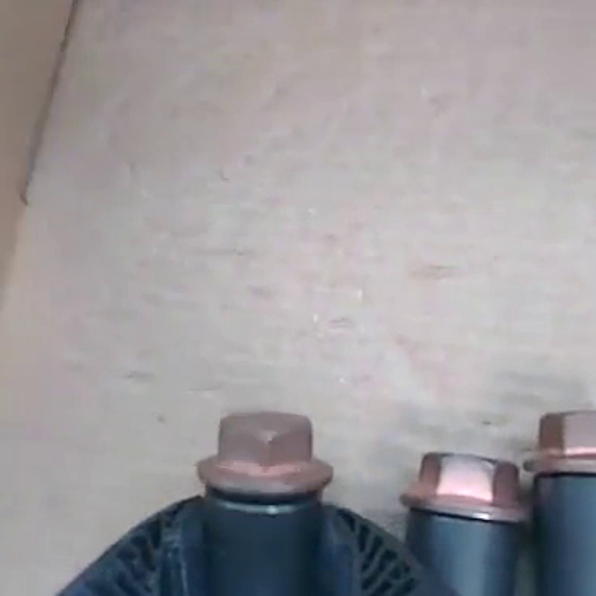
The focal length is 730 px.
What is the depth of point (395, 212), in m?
0.15
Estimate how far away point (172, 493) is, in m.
0.15
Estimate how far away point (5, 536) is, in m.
0.16
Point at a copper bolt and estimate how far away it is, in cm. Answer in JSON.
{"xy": [457, 485], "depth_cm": 12.2}
